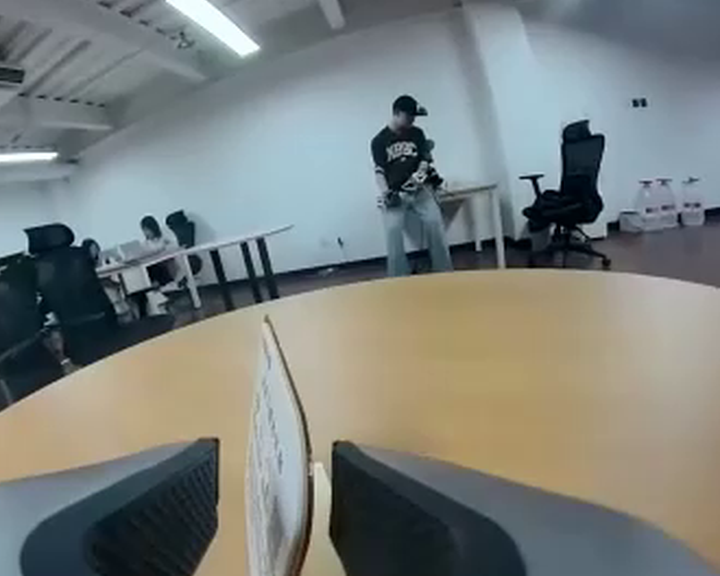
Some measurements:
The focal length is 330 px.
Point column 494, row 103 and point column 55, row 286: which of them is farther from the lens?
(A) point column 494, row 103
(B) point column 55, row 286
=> (A)
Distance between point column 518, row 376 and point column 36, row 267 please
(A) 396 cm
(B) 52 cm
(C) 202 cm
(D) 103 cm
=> (C)
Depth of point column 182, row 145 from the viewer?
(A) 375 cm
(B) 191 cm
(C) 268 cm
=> (A)
